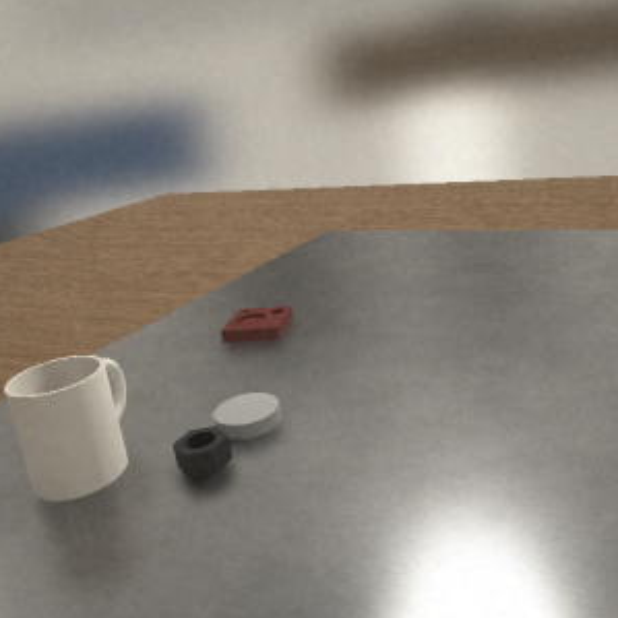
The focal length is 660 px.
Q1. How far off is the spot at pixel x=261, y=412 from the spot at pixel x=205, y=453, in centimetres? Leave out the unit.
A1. 7.4

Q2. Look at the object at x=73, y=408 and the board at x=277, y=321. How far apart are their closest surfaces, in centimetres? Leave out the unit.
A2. 19.4

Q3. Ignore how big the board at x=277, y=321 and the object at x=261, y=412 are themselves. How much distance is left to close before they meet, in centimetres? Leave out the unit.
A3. 16.3

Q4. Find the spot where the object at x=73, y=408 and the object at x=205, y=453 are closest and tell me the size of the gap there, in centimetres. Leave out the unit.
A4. 4.6

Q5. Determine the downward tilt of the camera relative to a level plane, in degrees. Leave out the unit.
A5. 19

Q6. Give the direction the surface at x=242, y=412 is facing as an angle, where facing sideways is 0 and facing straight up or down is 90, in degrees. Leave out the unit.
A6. 89

